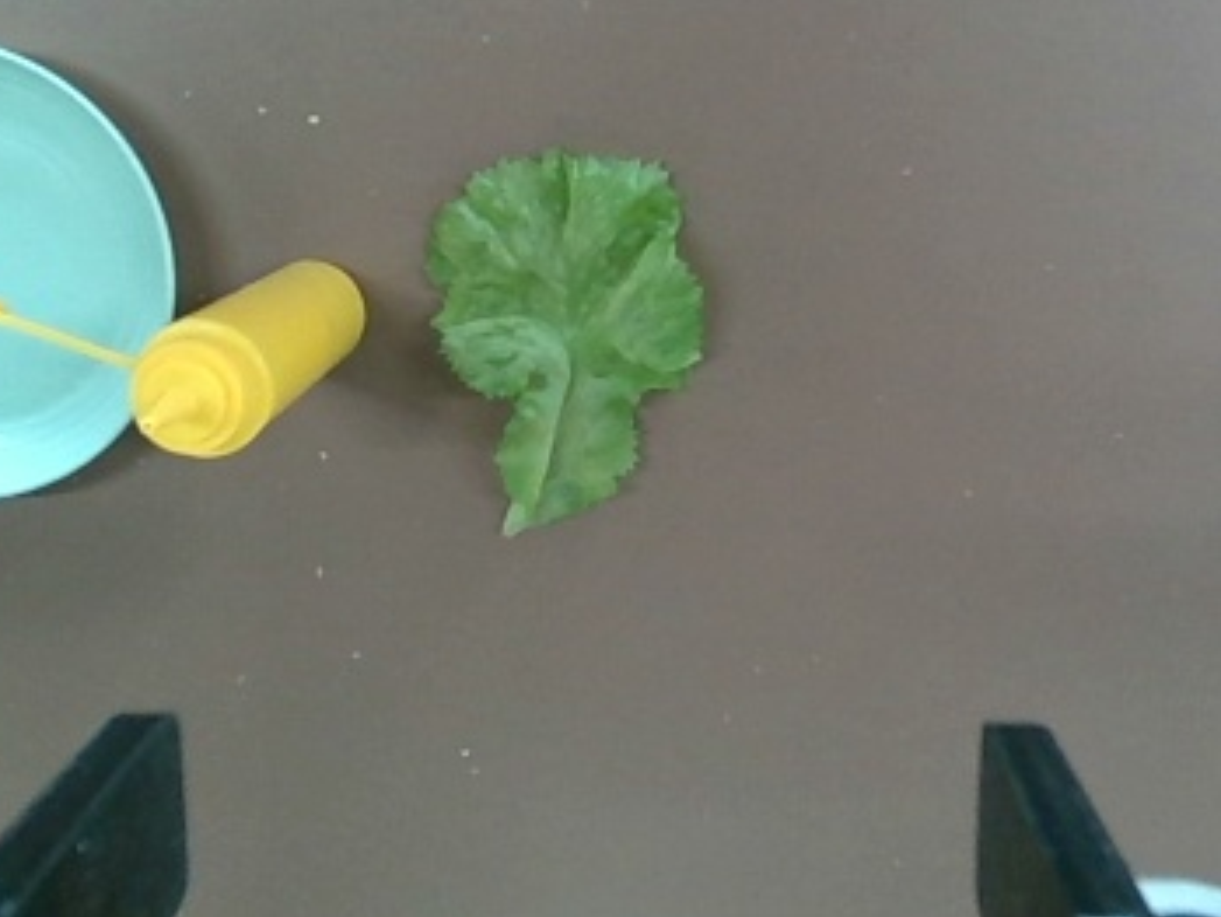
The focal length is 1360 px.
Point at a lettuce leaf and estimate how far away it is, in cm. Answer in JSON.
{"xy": [572, 316], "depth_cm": 57.7}
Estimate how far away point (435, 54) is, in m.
0.576
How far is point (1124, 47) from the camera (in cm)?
56.9
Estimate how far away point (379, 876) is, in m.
0.631
